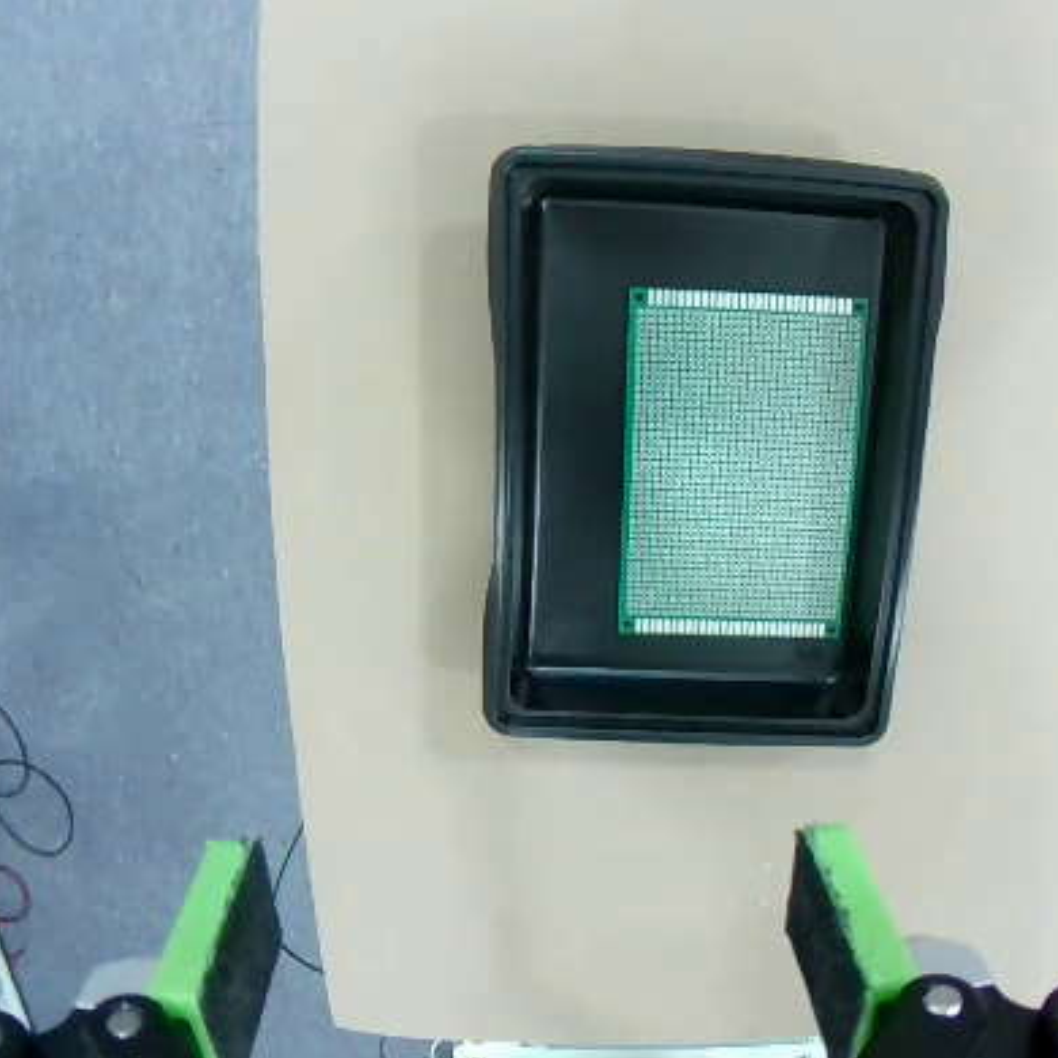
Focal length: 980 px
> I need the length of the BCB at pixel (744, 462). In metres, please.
around 0.117 metres
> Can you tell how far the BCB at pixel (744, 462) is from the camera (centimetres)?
around 31.8 centimetres
